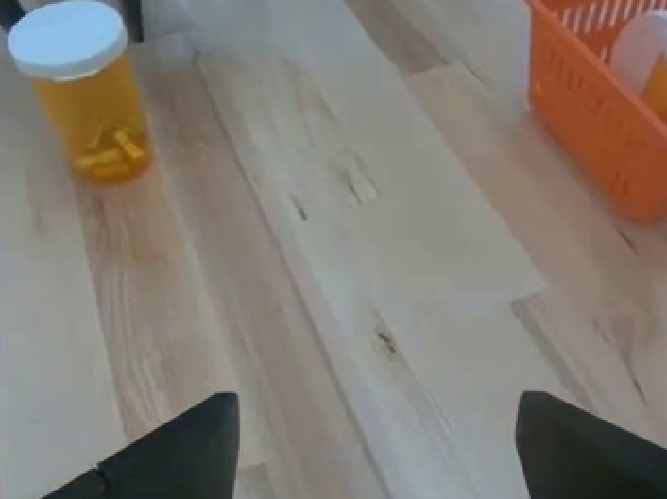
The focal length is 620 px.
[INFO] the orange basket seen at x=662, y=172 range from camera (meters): 0.233
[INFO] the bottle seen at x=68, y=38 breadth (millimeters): 39
